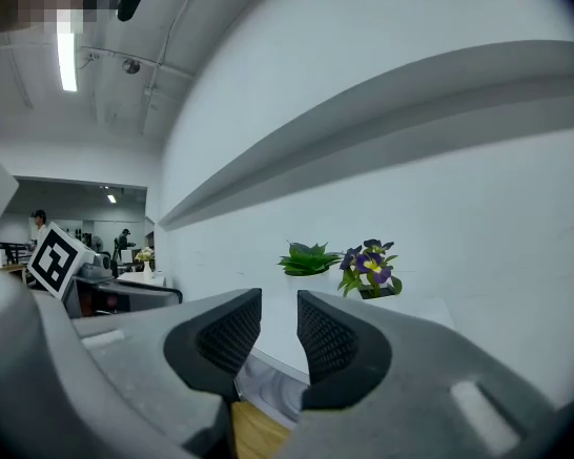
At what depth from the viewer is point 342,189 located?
461 millimetres

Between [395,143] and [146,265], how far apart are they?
2241mm

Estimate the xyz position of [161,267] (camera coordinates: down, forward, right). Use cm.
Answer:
(66.9, 220.0, -205.9)

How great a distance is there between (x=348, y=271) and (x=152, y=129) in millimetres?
3420

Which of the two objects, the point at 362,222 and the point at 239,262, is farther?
the point at 239,262

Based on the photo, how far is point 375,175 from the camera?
39.5 cm

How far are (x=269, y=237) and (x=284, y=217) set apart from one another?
11.6 cm

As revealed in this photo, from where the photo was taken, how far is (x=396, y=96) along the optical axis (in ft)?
0.895

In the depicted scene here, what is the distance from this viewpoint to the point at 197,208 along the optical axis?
1.206 m

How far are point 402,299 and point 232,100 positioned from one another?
0.993 m

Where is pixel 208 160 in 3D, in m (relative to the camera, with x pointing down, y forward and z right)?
(-0.350, 0.713, -0.400)

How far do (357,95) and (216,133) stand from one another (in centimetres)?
67.5

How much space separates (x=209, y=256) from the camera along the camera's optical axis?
106.7 centimetres

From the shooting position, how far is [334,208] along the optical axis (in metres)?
0.480

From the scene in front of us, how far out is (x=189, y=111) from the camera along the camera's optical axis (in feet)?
3.637

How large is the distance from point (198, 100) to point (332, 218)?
1.446m

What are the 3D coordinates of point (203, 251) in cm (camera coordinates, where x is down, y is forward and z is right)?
(18.0, 114.4, -64.2)

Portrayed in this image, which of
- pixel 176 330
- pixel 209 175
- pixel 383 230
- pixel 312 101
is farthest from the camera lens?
pixel 209 175

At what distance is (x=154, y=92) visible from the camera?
49.70 inches

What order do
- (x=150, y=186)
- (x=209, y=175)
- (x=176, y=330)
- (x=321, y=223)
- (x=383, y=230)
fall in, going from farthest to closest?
1. (x=150, y=186)
2. (x=209, y=175)
3. (x=321, y=223)
4. (x=383, y=230)
5. (x=176, y=330)

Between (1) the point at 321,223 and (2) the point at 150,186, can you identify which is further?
(2) the point at 150,186

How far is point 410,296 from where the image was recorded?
34.9 cm
